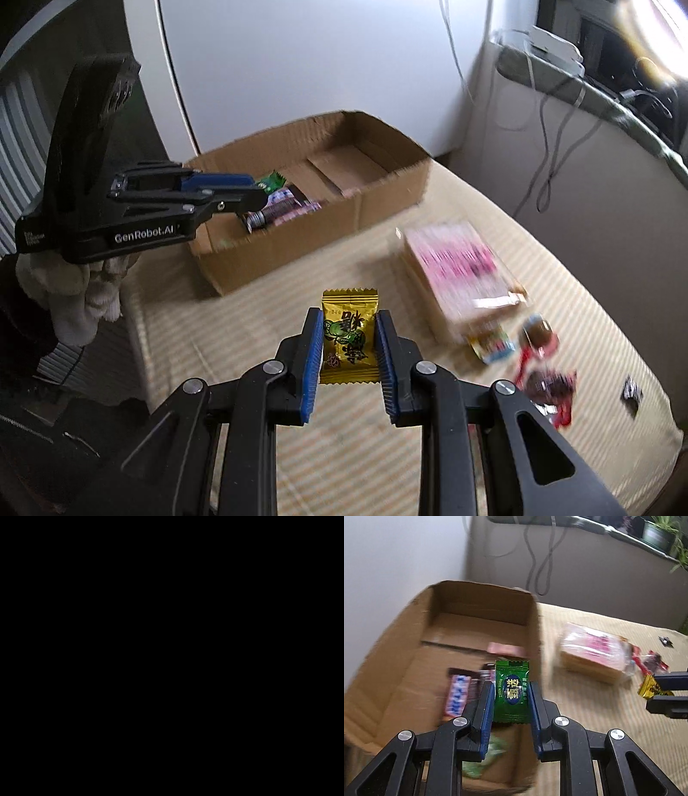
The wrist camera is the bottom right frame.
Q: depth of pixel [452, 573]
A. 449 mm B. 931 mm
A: A. 449 mm
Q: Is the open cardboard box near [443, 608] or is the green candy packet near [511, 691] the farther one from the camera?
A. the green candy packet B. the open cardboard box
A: B. the open cardboard box
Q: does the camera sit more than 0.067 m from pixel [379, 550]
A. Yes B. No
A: A. Yes
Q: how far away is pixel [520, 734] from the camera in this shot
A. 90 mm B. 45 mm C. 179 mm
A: C. 179 mm
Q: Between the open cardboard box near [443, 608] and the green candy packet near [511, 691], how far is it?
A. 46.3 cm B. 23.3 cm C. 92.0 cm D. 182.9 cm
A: B. 23.3 cm
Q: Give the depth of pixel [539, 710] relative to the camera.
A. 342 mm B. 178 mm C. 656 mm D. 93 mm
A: D. 93 mm
